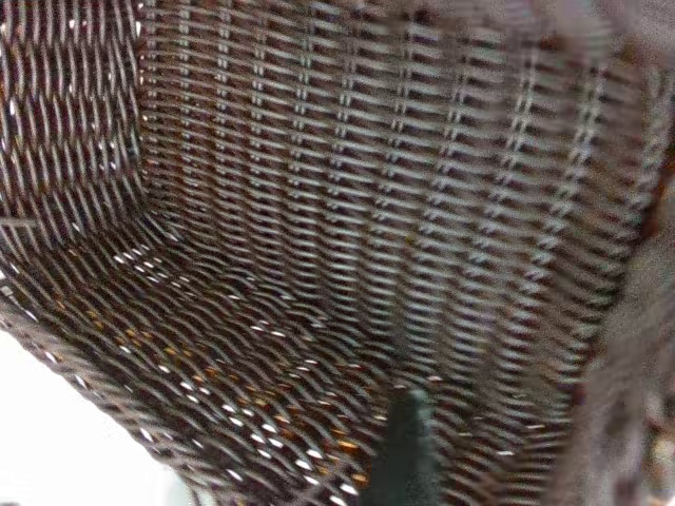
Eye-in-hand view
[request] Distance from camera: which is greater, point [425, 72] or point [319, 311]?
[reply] Point [319, 311]
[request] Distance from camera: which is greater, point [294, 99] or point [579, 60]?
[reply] Point [294, 99]
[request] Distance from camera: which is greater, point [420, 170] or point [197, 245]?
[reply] Point [197, 245]
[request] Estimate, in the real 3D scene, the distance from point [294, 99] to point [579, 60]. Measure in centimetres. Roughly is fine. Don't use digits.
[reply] Fourteen centimetres
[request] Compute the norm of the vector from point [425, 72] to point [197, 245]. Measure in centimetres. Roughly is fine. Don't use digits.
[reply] Eighteen centimetres
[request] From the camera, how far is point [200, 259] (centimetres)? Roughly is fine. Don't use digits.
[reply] Thirty-eight centimetres
